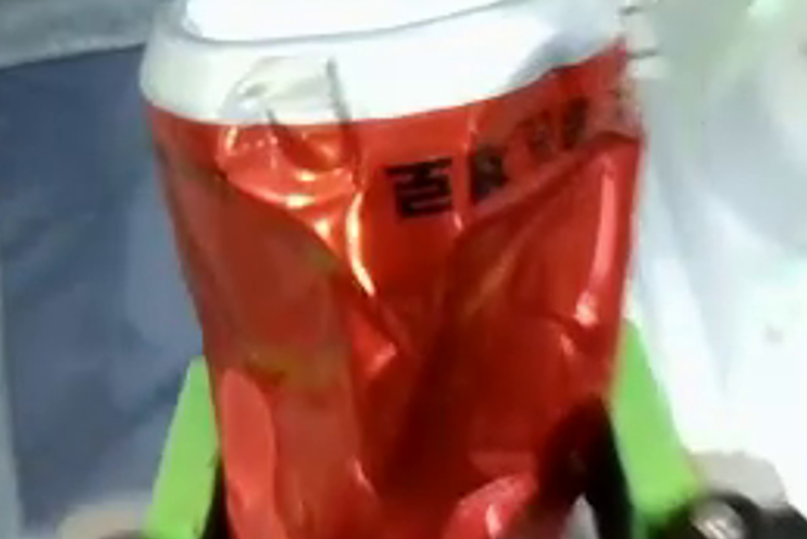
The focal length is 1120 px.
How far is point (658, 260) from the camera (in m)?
0.570
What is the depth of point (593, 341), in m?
0.114
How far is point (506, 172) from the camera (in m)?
0.103
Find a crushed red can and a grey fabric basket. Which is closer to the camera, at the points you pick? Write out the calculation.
Crushed red can: pixel (400, 197), depth ≈ 10.0 cm
Grey fabric basket: pixel (20, 306), depth ≈ 46.3 cm
Comparison: 10.0 < 46.3
Answer: crushed red can
